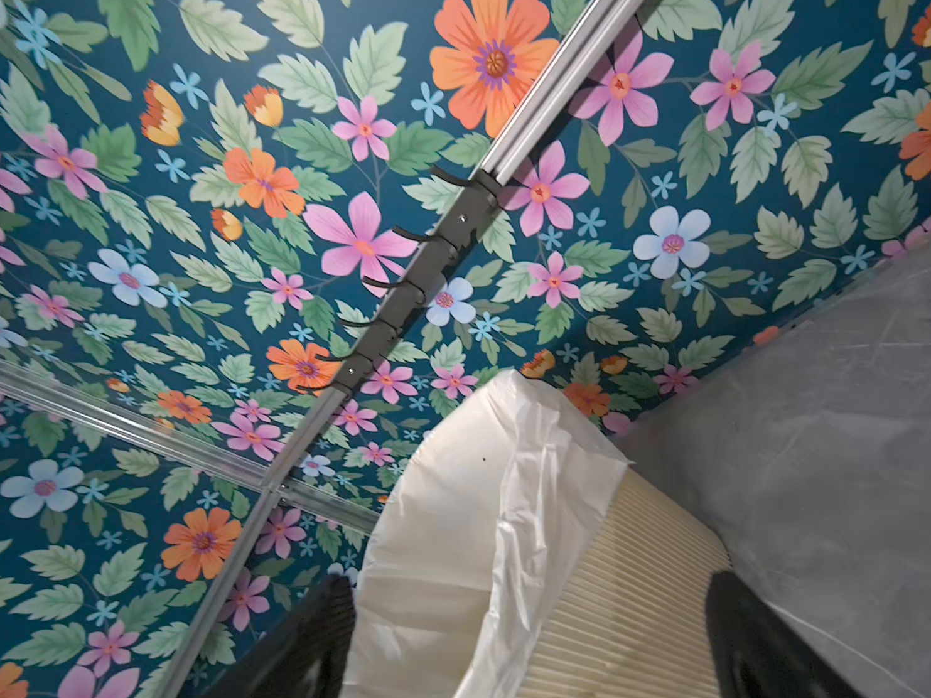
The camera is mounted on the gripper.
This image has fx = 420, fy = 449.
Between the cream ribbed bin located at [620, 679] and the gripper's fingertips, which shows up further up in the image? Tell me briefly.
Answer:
The gripper's fingertips are further up in the image.
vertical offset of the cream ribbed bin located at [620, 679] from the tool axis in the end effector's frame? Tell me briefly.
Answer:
Approximately 22.7cm down.
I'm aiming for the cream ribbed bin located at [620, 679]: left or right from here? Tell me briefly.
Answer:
Right, judging by the image.
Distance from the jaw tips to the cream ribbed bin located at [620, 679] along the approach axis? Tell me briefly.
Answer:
About 10.4cm along the axis.
